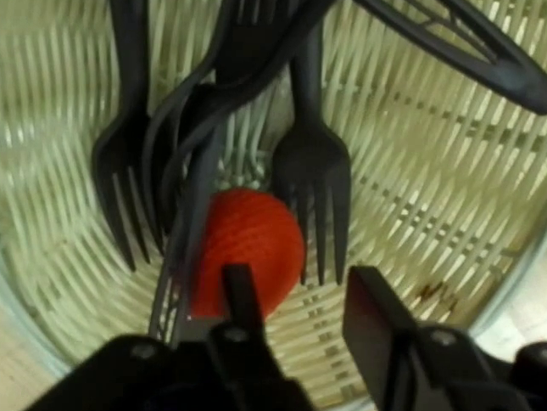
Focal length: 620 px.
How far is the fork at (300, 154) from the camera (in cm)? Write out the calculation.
Physical size ~ 2.4 cm
Opposite edges: (273, 154), (348, 154)
Apparent size = 348 - 273 = 75 px
Distance = focal length * physical size / apparent size = 620 * 2.4 / 75 = 19.8 cm
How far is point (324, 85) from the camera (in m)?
0.197
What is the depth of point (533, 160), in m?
0.165
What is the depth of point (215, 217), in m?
0.182
